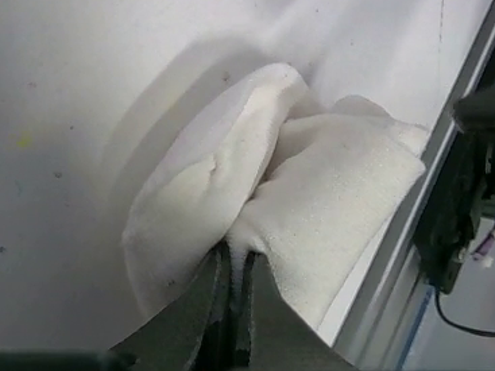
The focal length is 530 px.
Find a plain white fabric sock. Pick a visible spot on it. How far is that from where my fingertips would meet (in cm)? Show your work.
Where the fingertips would meet: at (241, 262), depth ≈ 14.9 cm
Plain white fabric sock: at (185, 209), depth ≈ 13.8 cm
Forward = object depth - fingertip depth = 13.8 - 14.9 = -1.1 cm
Right of the fingertips ≈ -1.4 cm
Down from the fingertips ≈ -1.5 cm
Total distance = sqrt(forward^2 + right^2 + down^2) = sqrt((-1.1)^2 + (-1.4)^2 + (-1.5)^2) = 2.3 cm
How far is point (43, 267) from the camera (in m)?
0.120
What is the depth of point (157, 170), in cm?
14.0
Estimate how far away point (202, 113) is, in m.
0.147
